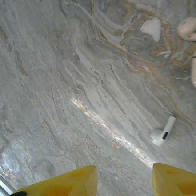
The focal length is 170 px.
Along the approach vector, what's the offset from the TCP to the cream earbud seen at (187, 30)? 8.7 cm or so.
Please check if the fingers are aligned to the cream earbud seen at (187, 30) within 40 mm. no
